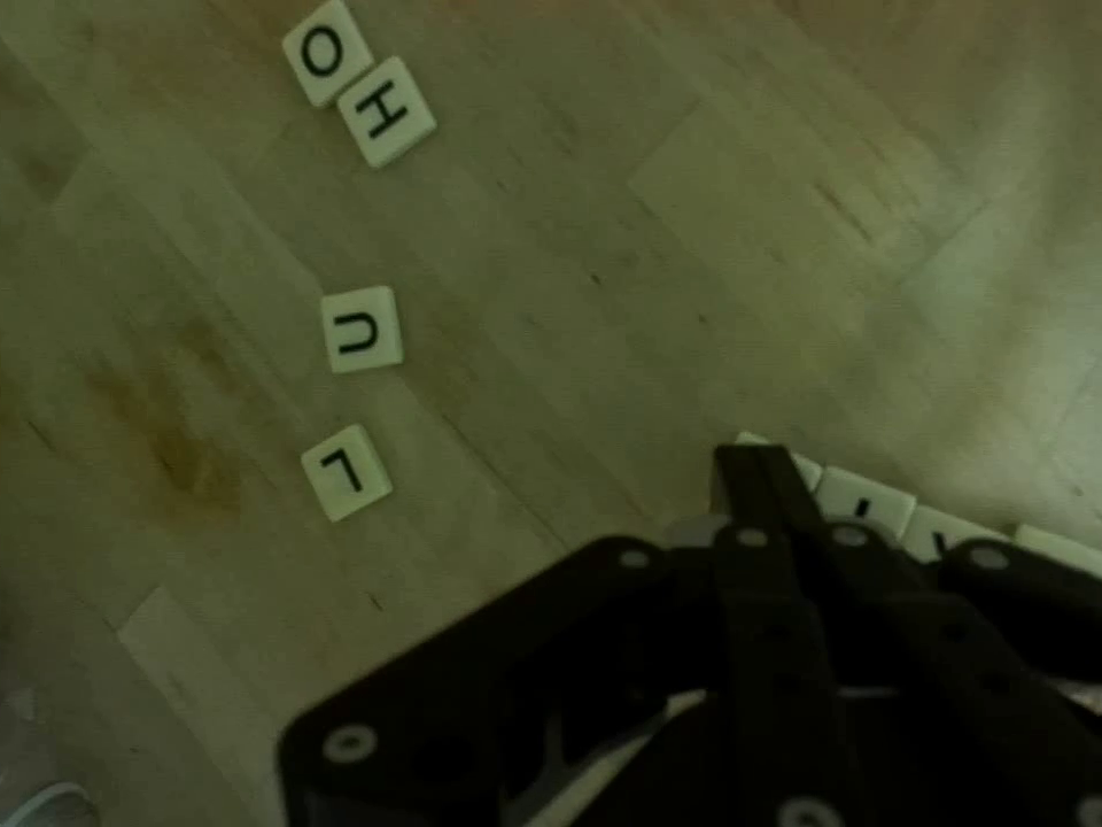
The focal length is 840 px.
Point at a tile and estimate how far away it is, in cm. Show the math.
Pixel: (382, 105)
Opposite edges: (366, 76), (406, 150)
Size in pixels = √((406 - 366)² + (150 - 76)²) = 84 px
Real size ≈ 2.0 cm
Distance from the camera = focal length · real size / size in pixels = 840 · 2.0 / 84 = 20.0 cm
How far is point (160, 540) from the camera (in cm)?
23.0
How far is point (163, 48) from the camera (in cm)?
21.7
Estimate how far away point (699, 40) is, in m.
0.176
